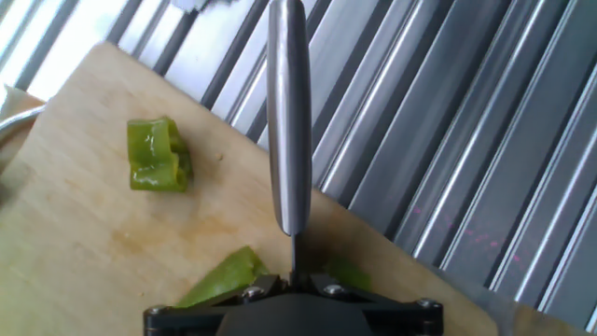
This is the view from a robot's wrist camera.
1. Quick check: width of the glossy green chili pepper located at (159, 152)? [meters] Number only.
0.036
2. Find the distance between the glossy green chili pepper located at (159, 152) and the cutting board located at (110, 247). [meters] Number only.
0.074
